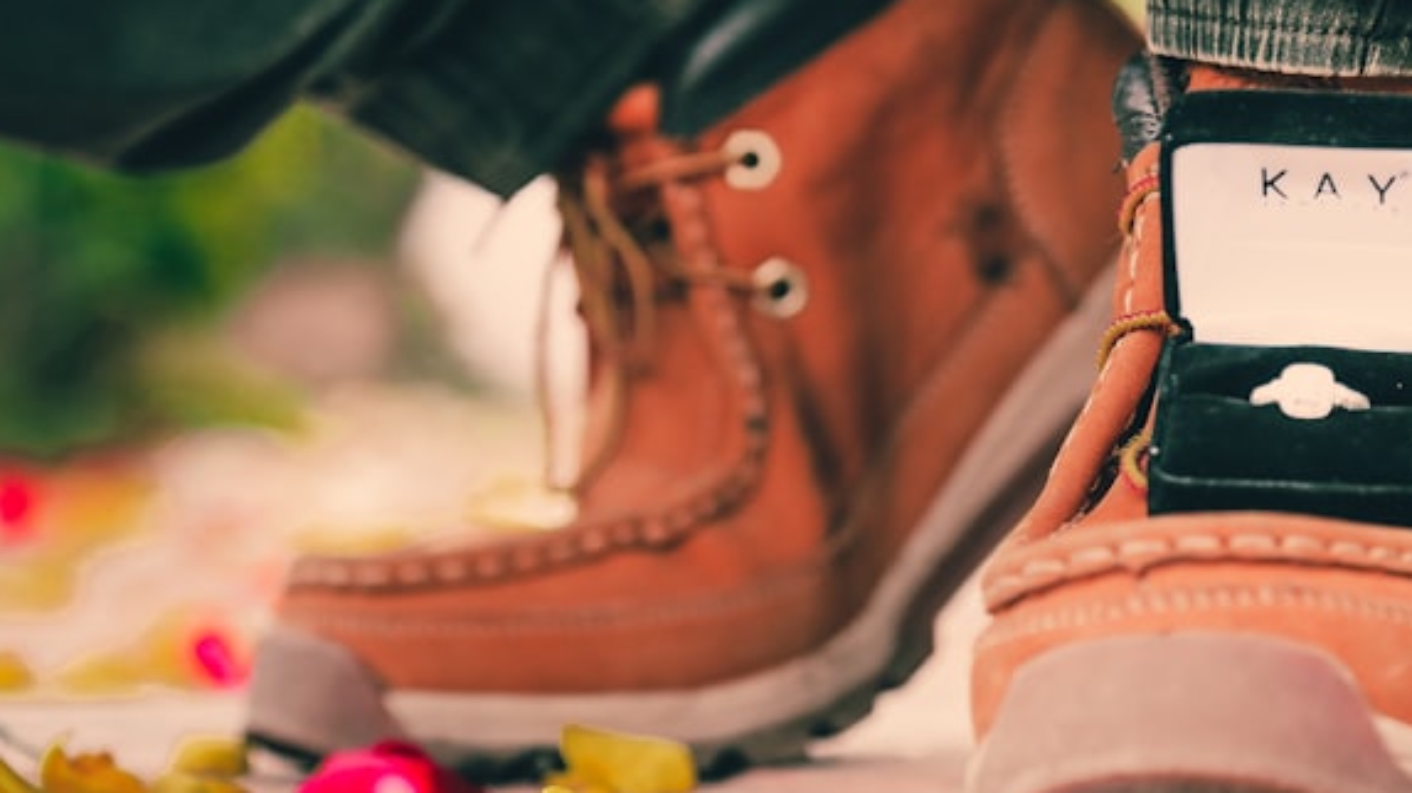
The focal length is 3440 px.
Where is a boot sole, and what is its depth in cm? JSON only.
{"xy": [750, 703], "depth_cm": 73.5}
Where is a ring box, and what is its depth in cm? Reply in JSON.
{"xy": [1322, 299], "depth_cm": 56.6}
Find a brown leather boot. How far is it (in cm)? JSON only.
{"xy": [767, 397], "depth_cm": 73.9}
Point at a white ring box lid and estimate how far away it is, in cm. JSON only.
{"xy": [1324, 245], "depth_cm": 56.6}
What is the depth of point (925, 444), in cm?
76.0
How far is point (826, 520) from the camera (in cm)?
74.7
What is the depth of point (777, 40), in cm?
75.2
